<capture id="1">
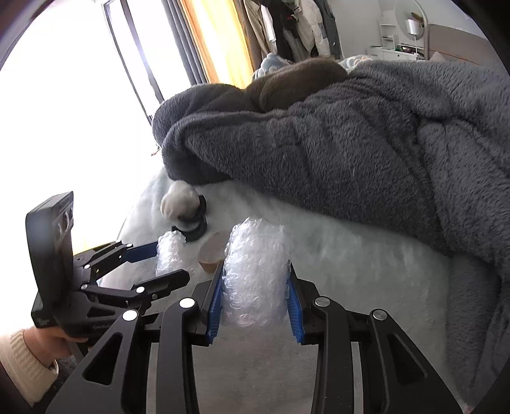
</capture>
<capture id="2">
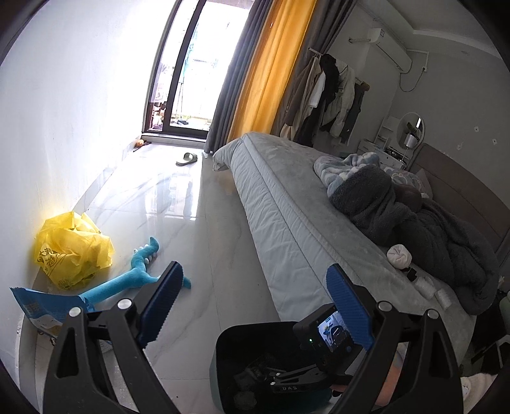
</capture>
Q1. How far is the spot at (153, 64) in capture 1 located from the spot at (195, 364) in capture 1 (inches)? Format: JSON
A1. {"value_in": 100.0}

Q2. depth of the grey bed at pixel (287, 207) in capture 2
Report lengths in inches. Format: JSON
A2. {"value_in": 22.5}

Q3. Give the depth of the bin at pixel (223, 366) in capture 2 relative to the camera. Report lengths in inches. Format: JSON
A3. {"value_in": 11.1}

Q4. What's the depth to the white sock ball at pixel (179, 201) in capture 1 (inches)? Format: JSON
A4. {"value_in": 10.5}

